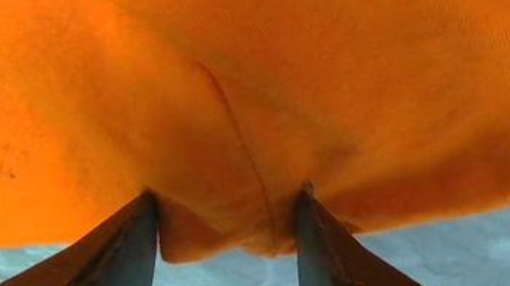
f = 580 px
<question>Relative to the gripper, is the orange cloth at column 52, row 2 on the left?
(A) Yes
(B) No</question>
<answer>A</answer>
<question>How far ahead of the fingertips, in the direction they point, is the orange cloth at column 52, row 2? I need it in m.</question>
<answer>0.012 m</answer>
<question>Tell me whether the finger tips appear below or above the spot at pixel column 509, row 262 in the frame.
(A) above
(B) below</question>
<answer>A</answer>
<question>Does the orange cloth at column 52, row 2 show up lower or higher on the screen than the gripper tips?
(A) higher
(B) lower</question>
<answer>A</answer>
